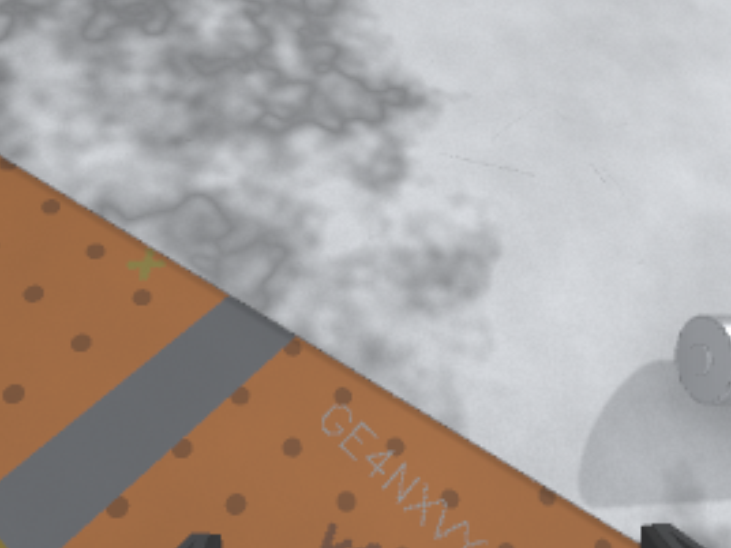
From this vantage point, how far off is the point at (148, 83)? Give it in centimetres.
Approximately 17.7cm.

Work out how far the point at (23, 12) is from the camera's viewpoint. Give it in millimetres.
180mm or so.

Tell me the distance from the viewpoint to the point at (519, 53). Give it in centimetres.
21.0cm, roughly.

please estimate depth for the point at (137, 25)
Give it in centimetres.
Somewhere near 18.6cm.

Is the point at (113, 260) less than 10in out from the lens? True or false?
True

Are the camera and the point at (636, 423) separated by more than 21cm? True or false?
False

